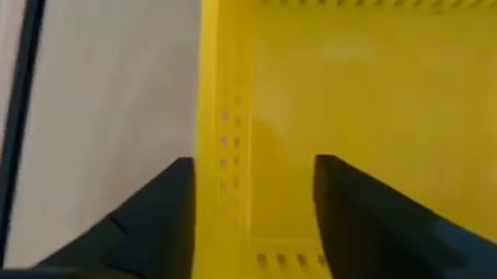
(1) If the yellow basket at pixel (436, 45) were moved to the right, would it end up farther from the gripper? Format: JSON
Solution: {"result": true}
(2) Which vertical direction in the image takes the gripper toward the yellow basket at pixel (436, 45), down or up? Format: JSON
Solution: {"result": "up"}
